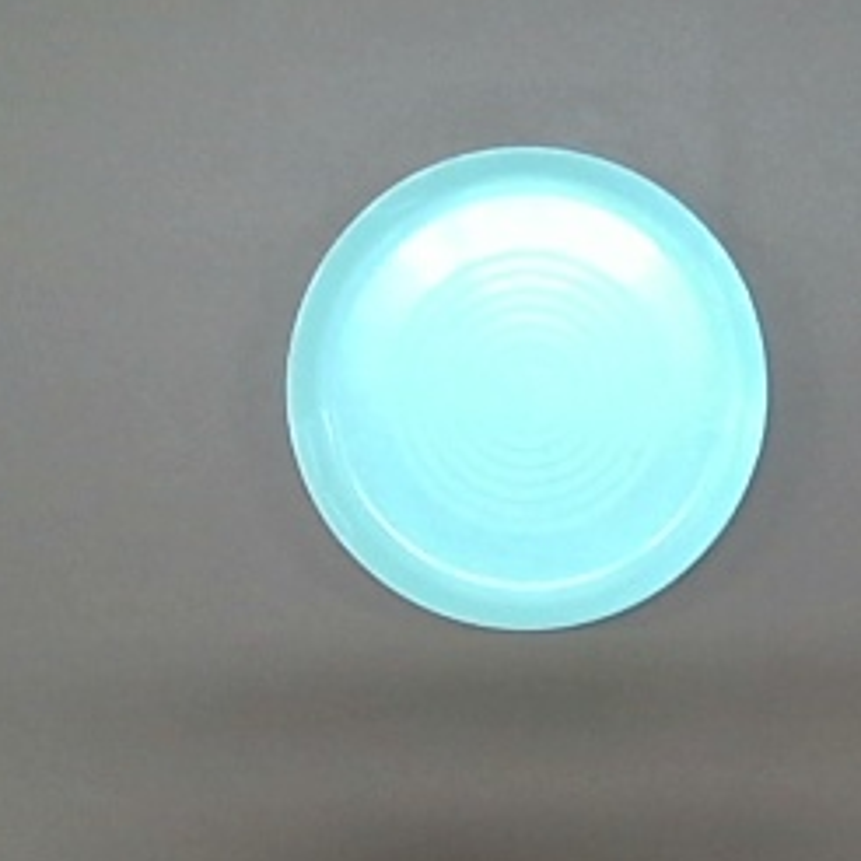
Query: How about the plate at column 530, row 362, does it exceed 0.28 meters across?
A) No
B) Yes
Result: A
